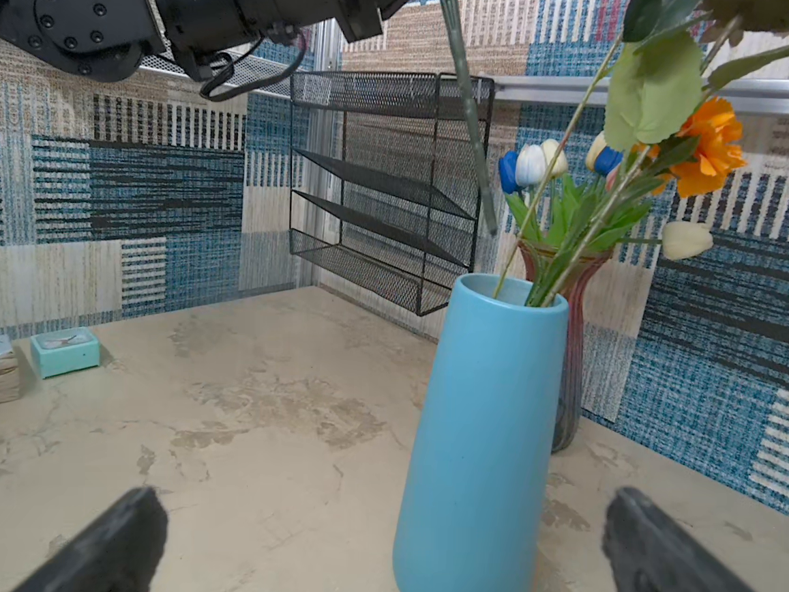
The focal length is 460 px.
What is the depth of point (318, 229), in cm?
97.2
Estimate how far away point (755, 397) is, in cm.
50.7
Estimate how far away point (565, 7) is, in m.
0.60
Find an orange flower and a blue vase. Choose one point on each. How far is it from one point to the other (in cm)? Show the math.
Orange flower: at (702, 175), depth: about 30.8 cm
Blue vase: at (474, 486), depth: about 28.1 cm
Gap in the image plane: about 24.1 cm
Depth gap = 30.8 - 28.1 = 2.7 cm
Distance = sqrt(gap in the image plane^2 + depth gap^2) = sqrt(24.1^2 + 2.7^2) = 24.3 cm
